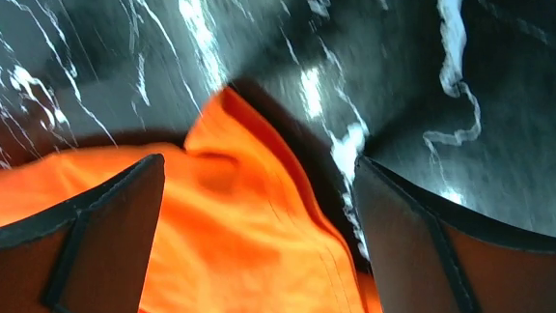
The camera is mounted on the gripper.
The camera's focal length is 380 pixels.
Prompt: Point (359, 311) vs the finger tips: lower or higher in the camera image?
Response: In the camera image, point (359, 311) appears lower than the finger tips.

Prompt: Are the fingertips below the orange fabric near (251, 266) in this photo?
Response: No.

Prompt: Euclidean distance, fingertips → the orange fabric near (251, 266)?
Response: The orange fabric near (251, 266) is 80 millimeters away.

